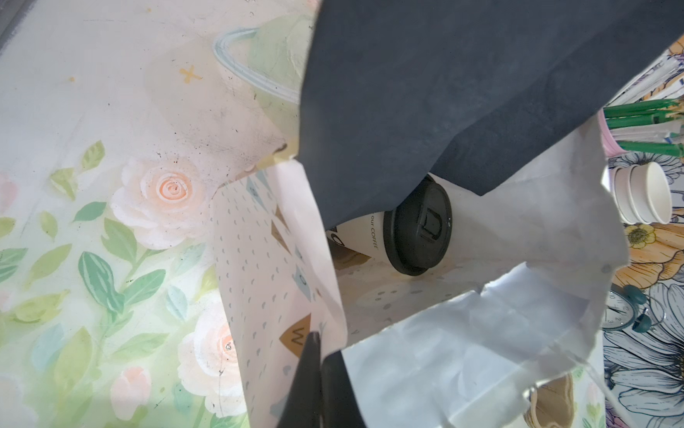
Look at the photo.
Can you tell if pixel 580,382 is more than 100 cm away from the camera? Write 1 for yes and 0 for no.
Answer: 0
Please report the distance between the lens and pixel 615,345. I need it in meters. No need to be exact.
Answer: Pixel 615,345 sits about 0.70 m away.
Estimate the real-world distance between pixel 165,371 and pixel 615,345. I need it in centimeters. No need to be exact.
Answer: Roughly 95 cm in a straight line.
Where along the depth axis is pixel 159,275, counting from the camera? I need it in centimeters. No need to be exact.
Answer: Depth: 26 cm.
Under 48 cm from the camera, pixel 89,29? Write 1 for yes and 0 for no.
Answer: 1
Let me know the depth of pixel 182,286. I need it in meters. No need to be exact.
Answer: 0.27 m or so.
